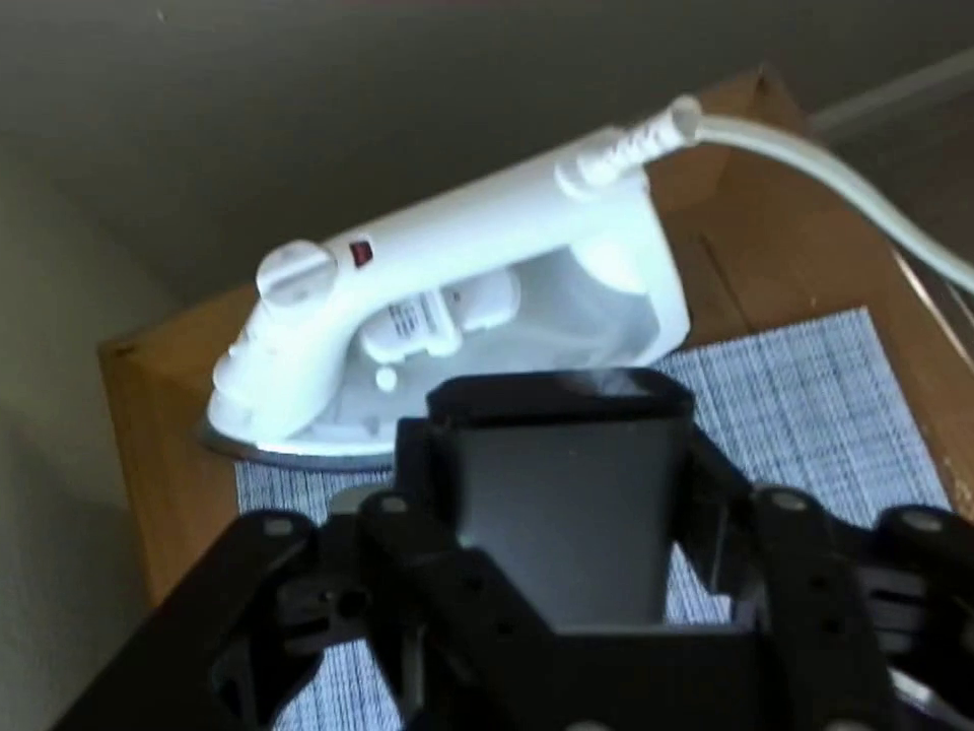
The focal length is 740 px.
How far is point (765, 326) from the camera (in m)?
0.374
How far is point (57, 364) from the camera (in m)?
0.543
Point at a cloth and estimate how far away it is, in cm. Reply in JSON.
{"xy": [801, 407], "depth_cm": 35.7}
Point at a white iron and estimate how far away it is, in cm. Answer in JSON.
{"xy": [363, 295], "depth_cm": 29.0}
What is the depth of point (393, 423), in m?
0.352
